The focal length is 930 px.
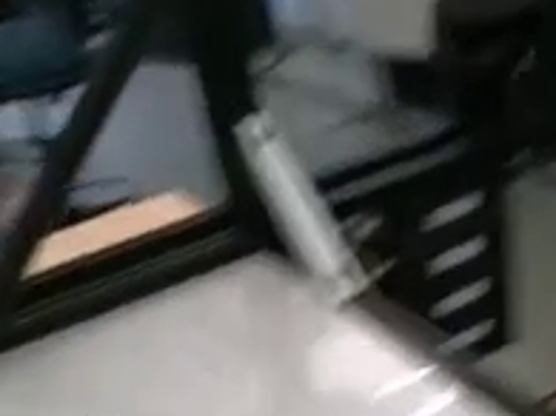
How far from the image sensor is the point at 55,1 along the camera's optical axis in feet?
7.235

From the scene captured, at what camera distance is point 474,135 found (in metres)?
0.802

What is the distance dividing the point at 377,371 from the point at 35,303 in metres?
0.273

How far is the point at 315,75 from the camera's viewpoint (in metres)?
4.303

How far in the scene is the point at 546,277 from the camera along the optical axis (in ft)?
7.503

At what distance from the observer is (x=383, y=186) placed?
760 millimetres

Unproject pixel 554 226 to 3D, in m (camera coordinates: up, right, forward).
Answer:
(-0.056, 0.760, 2.549)

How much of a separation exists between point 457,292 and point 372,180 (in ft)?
0.453

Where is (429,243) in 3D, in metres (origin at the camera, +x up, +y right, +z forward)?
(-0.032, 0.129, 0.792)

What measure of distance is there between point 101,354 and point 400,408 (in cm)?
22.1

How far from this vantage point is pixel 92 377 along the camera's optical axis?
0.596 m

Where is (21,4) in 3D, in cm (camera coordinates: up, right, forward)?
(46.3, -59.1, 219.3)

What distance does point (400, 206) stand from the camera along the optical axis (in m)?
0.771

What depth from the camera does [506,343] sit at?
85.9cm

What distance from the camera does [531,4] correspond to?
738 millimetres

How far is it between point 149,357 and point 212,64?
218 millimetres
